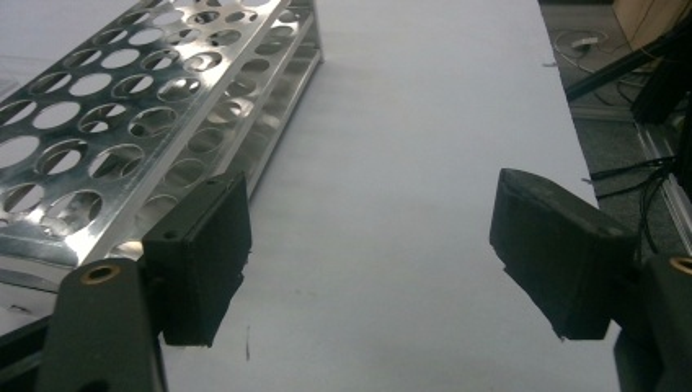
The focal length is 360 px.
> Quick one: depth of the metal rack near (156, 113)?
About 148 mm.
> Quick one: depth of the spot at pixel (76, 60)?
About 189 mm.
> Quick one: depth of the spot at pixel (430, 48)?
About 308 mm.
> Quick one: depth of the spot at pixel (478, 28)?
About 323 mm.
